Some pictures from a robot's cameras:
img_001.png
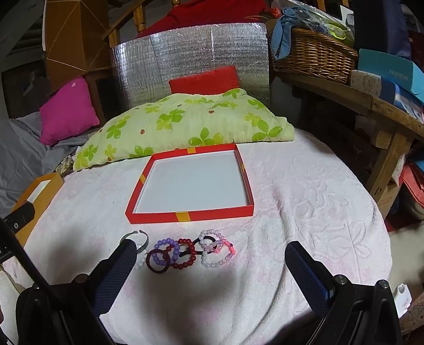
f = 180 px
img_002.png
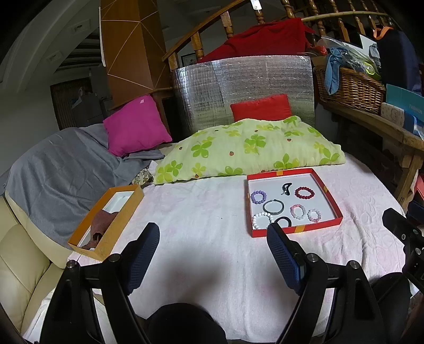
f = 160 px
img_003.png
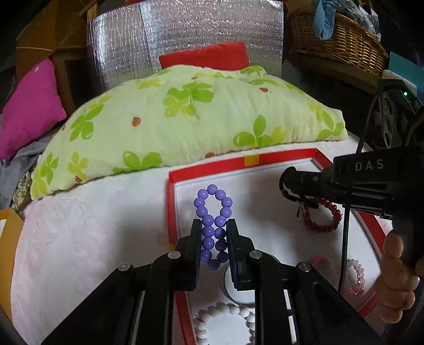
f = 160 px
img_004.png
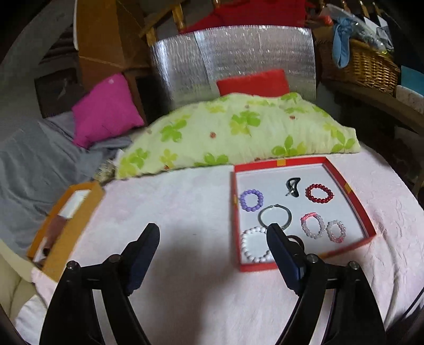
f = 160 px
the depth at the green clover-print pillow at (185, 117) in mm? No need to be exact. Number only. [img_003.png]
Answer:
263
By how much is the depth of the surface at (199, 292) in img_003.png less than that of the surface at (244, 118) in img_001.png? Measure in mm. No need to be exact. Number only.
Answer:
458
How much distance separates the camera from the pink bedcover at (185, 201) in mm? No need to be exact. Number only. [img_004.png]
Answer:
380
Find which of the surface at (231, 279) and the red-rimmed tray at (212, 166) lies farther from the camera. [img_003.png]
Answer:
red-rimmed tray at (212, 166)
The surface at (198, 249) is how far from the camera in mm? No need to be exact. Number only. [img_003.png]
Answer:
91
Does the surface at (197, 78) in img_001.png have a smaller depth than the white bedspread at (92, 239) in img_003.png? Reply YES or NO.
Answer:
NO
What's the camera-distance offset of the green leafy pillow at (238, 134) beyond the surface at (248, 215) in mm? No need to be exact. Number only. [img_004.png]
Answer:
140
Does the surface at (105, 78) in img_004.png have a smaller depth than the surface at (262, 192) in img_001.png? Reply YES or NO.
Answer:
NO
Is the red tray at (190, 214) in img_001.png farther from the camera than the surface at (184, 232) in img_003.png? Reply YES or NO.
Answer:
YES
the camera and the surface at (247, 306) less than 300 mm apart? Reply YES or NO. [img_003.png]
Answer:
YES
